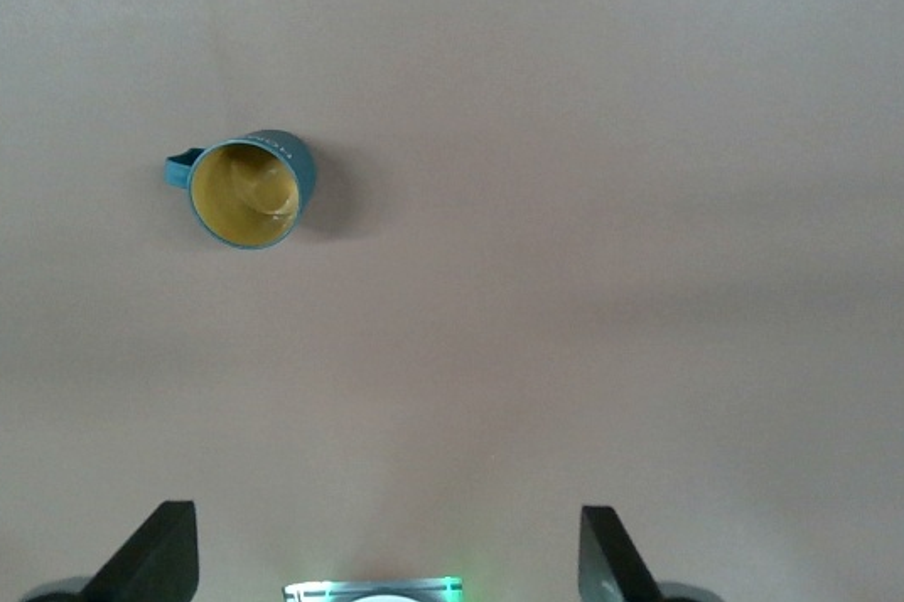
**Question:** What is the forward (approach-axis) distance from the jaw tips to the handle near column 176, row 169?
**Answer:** The forward distance from the fingertips along the approach axis to the handle near column 176, row 169 is 13.1 in.

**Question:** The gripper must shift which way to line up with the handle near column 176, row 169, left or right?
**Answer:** In this image, the handle near column 176, row 169 sits on the gripper's left.

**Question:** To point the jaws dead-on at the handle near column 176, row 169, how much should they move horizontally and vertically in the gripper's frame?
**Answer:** To line the gripper up with the handle near column 176, row 169 in its own frame, it should move 7.0 in to the left and 4.2 in up.

